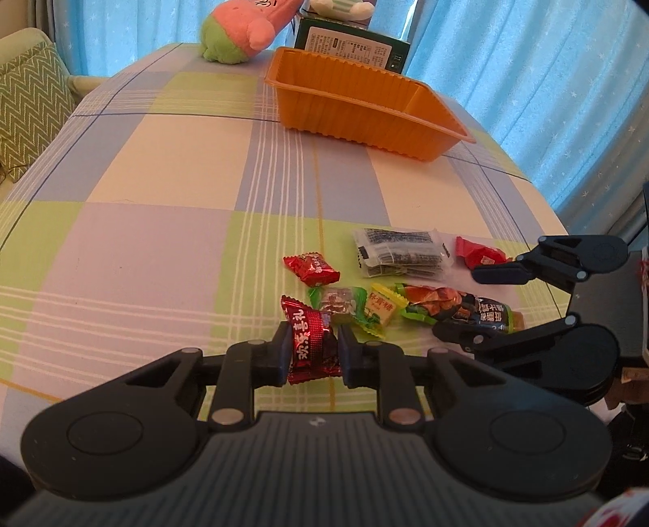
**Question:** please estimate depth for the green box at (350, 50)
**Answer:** In camera coordinates, the green box at (350, 50) has a depth of 43.9 cm.

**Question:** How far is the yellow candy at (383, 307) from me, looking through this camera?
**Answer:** From where the picture was taken, the yellow candy at (383, 307) is about 20.9 cm away.

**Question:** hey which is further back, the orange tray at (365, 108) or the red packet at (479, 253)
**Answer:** When the orange tray at (365, 108) and the red packet at (479, 253) are compared by camera distance, the farther is the orange tray.

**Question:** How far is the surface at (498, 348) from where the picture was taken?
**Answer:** Seen from the camera, the surface at (498, 348) lies at a depth of 15.0 cm.

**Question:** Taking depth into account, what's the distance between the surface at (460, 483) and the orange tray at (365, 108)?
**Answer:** Straight-line distance, the surface at (460, 483) to the orange tray at (365, 108): 34.2 cm.

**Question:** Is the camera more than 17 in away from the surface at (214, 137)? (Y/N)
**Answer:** N

